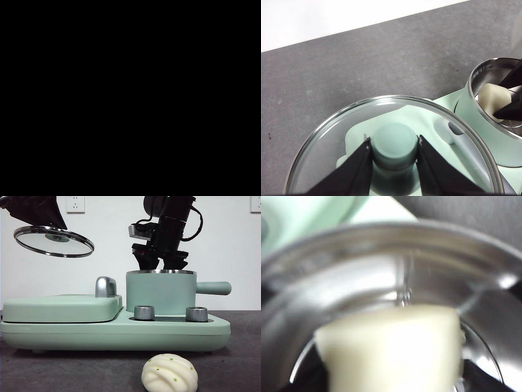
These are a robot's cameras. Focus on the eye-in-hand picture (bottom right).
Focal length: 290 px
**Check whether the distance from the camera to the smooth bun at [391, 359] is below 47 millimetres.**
No.

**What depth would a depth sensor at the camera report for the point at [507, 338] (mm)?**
110 millimetres.

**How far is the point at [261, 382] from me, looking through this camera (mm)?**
118 millimetres.

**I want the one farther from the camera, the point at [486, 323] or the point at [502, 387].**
The point at [486, 323].

